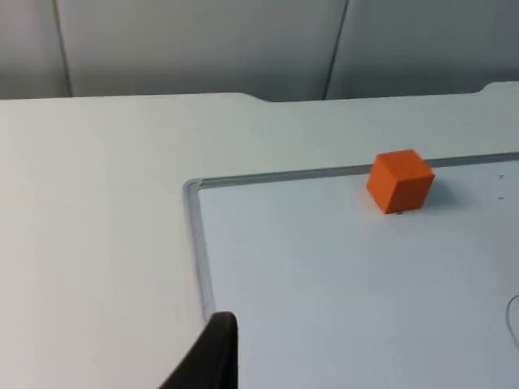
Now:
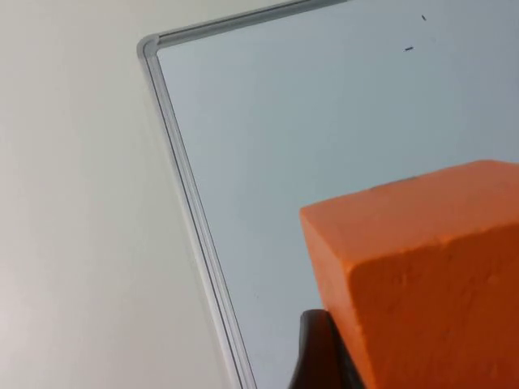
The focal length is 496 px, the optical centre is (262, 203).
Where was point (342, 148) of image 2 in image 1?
[344, 276]
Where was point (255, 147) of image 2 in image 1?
[268, 266]
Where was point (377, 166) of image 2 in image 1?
[374, 295]
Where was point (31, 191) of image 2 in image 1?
[67, 279]
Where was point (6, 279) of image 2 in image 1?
[28, 351]
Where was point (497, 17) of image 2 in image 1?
[473, 195]
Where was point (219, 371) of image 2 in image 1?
out of view
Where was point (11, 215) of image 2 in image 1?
[45, 297]
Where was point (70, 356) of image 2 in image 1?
out of view
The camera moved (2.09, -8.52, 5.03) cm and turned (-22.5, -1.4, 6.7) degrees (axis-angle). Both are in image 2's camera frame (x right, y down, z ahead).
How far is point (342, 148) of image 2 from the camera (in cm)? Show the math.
In image 1: (344, 276)
Lens distortion: small
Corrected for the turn = (344, 276) rotated by (22.5, 1.4, -6.7) degrees = (355, 67)
Disparity in y = 67 - 148 = -81 px
Pixels from centre = 67 - 203 = -136 px
Depth = (focal length * move down - pixels from centre * move ahead) / disparity = (496 * (-8.52) - (-136) * 5.03) / (-81) = (-4225.92 - (-684.08)) / (-81) = -3541.84 / (-81) = 43.7 cm
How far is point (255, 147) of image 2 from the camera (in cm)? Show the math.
In image 1: (268, 266)
Lens distortion: small
Corrected for the turn = (268, 266) rotated by (22.5, 1.4, -6.7) degrees = (276, 66)
Disparity in y = 66 - 147 = -81 px
Pixels from centre = 66 - 203 = -137 px
Depth = (focal length * move down - pixels from centre * move ahead) / disparity = (496 * (-8.52) - (-137) * 5.03) / (-81) = (-4225.92 - (-689.11)) / (-81) = -3536.81 / (-81) = 43.7 cm
